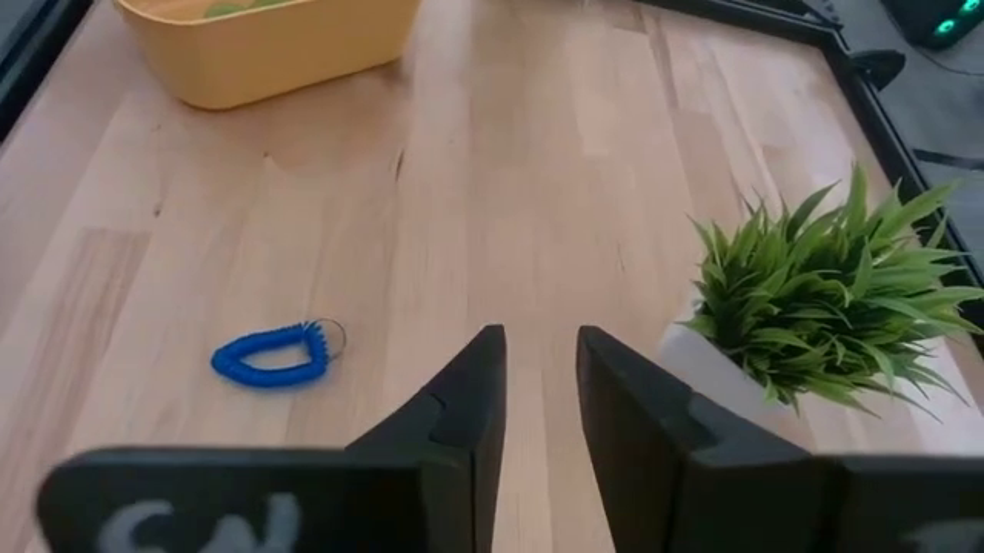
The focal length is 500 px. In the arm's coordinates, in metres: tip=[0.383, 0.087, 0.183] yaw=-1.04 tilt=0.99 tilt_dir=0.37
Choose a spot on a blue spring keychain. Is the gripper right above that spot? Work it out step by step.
Blue spring keychain: at (305, 332)
Where the gripper would land: (429, 511)
Error right in the image: about -0.077 m
Error up in the image: about 0.084 m
Image right, in the arm's axes = (cos(yaw), sin(yaw)) = (cos(-1.04), sin(-1.04)) = (0.506, -0.862)
Image up, in the arm's axes = (-sin(yaw), cos(yaw)) = (0.862, 0.506)
Move = error right * image right + error up * image up = -0.077 * (0.506, -0.862) + 0.084 * (0.862, 0.506) = (0.033, 0.109) m
Target = tip + move = (0.383, 0.087) + (0.033, 0.109) = (0.416, 0.196) m
Length of the move = sqrt(0.033^2 + 0.109^2) = 0.114 m
Lined up (within 0.02 m)? 0.114 >= 0.02, so no
